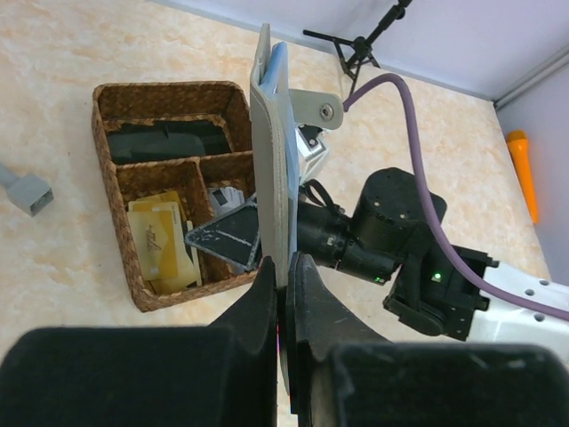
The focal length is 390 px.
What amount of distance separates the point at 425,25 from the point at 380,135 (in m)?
0.240

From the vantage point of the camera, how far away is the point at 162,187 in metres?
0.498

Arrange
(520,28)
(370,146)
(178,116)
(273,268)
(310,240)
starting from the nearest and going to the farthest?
(273,268), (310,240), (178,116), (370,146), (520,28)

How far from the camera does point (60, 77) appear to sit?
0.512 meters

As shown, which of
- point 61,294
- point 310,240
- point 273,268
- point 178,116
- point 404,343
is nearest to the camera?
point 404,343

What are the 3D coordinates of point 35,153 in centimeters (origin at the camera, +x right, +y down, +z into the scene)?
(-30.1, -7.2, 46.3)

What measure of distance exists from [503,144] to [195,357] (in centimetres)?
103.6

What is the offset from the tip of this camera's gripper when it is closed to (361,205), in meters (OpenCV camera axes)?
(0.061, -0.025, 0.166)

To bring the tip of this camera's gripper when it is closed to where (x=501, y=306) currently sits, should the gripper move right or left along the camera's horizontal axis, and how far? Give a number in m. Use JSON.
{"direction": "right", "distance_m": 0.176}

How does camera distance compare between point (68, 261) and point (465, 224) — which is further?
point (465, 224)

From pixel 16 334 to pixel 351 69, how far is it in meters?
0.684

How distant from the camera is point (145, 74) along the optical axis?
56.8cm

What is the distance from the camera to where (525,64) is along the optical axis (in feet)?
2.876

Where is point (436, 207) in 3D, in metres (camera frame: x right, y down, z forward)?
(0.123, -0.005, 0.310)

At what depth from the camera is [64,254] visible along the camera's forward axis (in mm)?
436

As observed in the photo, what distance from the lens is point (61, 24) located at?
0.541 meters

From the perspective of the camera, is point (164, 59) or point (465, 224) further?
point (465, 224)

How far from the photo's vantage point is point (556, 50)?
0.840 metres

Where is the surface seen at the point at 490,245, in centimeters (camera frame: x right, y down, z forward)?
(40.6, 6.4, 74.8)

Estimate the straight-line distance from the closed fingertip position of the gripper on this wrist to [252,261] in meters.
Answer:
0.219

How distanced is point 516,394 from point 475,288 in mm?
325

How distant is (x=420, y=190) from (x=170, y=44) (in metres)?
0.488

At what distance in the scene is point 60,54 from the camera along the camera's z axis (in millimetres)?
524

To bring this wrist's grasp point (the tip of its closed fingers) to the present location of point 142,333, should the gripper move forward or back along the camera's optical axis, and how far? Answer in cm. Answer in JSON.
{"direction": "back", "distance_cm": 11.5}

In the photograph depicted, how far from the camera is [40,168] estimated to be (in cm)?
46.0

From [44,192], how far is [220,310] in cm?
24.3

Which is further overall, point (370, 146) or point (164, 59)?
point (370, 146)
